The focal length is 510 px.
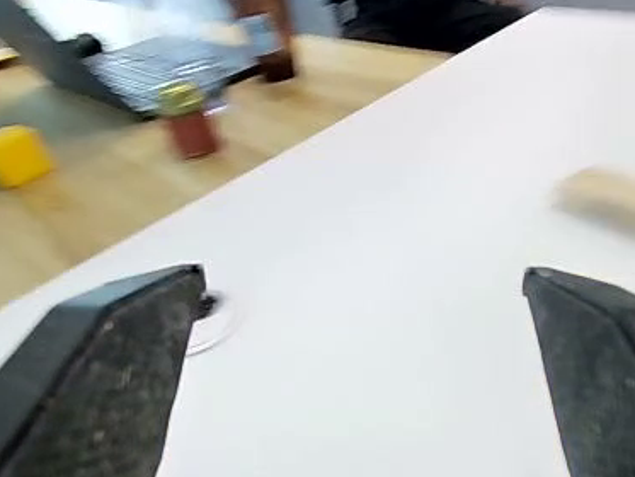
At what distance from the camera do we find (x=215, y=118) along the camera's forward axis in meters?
0.59

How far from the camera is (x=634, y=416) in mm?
61

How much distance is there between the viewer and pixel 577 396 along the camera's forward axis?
7.5 centimetres

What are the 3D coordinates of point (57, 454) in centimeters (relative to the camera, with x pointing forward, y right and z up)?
(5.9, -2.9, -2.4)

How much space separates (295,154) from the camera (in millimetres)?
466

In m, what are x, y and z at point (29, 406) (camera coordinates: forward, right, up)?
(0.058, -0.031, -0.018)

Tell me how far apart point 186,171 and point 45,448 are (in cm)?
46.7

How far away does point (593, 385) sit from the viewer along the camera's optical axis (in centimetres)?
7.1

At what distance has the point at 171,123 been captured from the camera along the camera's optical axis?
519mm

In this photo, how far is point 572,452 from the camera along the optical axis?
78mm

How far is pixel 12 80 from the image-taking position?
85.0cm

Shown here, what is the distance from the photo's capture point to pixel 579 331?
0.07m

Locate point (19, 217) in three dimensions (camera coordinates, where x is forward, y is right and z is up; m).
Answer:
(0.490, -0.270, 0.020)
